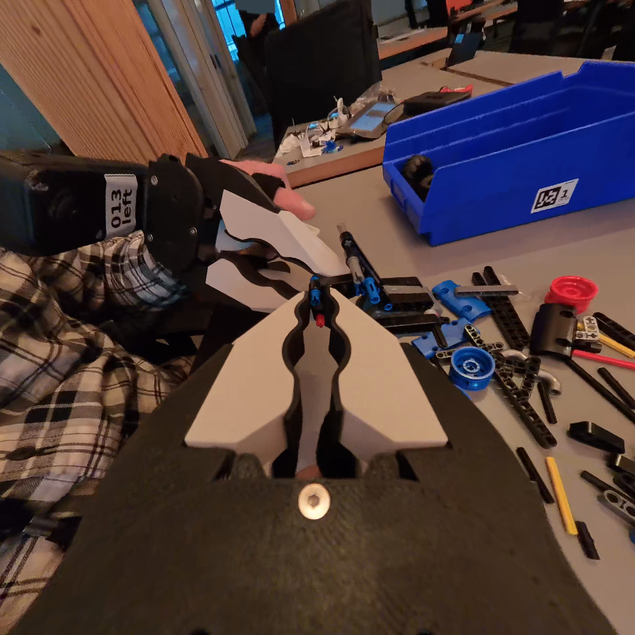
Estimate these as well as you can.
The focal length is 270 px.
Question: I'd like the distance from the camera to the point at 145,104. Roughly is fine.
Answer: 46 cm

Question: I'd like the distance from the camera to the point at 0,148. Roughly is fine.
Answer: 184 cm

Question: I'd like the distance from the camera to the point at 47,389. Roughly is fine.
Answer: 22 cm

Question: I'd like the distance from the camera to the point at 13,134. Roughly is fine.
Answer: 207 cm

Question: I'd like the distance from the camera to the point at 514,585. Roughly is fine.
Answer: 4 cm

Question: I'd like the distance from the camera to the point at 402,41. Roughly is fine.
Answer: 143 cm

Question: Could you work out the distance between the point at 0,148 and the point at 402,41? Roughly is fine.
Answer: 270 cm

